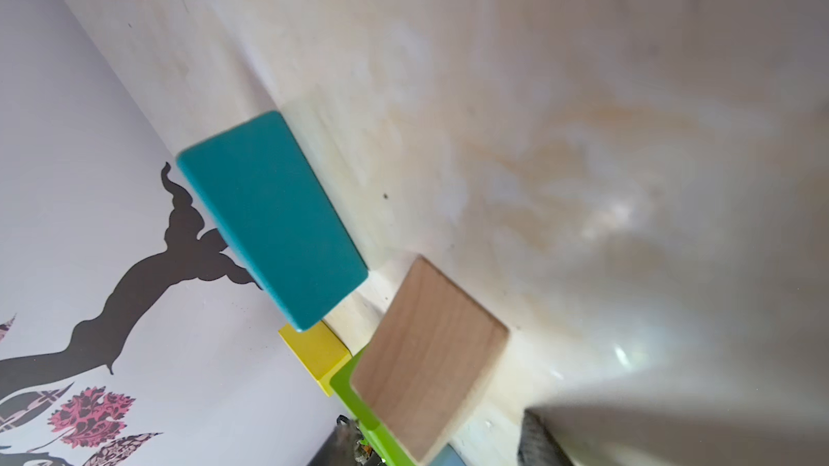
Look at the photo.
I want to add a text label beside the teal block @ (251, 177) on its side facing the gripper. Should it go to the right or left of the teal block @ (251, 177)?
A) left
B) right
B)
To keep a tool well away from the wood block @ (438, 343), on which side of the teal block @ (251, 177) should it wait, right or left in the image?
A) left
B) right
A)
